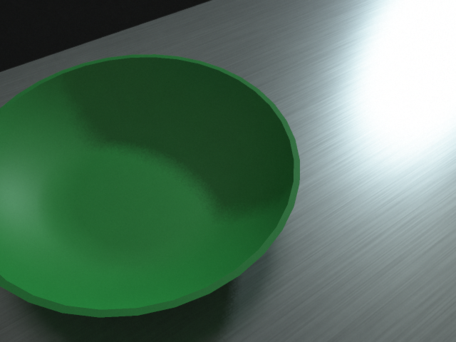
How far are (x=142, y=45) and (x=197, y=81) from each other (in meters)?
0.088

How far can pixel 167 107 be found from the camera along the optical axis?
0.893ft

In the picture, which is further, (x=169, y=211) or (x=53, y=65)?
(x=53, y=65)

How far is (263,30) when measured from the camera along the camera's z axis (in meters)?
0.349

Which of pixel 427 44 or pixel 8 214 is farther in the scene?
pixel 427 44

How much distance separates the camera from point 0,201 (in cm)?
21.6

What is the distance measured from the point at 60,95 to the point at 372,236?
191 millimetres

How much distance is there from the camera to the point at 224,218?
8.99 inches

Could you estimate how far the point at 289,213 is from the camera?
0.199 metres

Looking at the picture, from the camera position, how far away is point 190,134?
0.875ft

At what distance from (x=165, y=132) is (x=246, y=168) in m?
0.058

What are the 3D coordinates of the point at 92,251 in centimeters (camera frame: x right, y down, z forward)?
(-6.6, 3.9, 21.7)

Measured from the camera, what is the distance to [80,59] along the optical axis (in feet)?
1.047

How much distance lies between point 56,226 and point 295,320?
0.412 feet

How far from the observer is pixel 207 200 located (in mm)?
238

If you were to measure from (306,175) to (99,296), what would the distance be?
131mm

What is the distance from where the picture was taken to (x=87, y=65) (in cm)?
26.2

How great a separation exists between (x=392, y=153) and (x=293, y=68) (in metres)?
0.097

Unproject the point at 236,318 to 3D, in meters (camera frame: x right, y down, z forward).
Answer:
(0.004, 0.067, 0.202)

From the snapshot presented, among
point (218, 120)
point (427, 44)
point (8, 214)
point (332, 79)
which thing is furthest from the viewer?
point (427, 44)

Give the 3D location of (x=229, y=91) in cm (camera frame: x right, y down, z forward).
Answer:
(0.1, -4.7, 26.2)

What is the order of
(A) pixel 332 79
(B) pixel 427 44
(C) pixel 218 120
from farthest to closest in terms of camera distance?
(B) pixel 427 44
(A) pixel 332 79
(C) pixel 218 120

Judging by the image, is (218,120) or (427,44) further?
(427,44)
